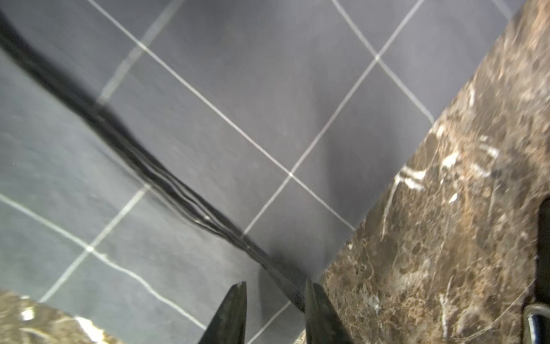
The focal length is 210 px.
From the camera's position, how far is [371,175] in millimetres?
149

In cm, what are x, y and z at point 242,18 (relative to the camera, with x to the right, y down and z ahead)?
(-1.7, -7.4, 10.9)

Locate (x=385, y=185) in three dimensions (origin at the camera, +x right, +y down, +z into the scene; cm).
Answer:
(7.9, 0.9, 15.4)

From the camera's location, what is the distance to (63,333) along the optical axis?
0.406 ft

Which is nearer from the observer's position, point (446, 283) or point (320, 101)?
point (320, 101)

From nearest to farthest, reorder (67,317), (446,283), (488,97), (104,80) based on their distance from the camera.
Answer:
(104,80) → (67,317) → (488,97) → (446,283)

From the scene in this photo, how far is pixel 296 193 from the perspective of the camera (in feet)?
0.45

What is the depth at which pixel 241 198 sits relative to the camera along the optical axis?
0.13 metres

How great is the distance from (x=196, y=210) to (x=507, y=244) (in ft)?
0.90

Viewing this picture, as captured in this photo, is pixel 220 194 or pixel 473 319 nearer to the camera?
pixel 220 194

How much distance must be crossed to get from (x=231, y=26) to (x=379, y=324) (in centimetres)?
22.9

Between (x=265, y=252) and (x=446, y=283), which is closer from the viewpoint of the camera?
(x=265, y=252)

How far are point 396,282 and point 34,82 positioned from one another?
254 millimetres

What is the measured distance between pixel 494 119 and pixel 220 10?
0.687ft

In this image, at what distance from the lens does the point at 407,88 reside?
5.52 inches

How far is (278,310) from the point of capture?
15.4 centimetres

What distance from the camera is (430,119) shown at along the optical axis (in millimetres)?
151

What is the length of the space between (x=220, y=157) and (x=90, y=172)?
6.4 centimetres

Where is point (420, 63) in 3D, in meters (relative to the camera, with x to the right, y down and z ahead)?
(0.095, -0.066, 0.139)

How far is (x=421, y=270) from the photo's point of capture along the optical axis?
0.588 ft

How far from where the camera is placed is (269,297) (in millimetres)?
150

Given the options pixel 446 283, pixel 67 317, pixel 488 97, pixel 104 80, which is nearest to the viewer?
pixel 104 80

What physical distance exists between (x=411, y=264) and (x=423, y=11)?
0.557ft
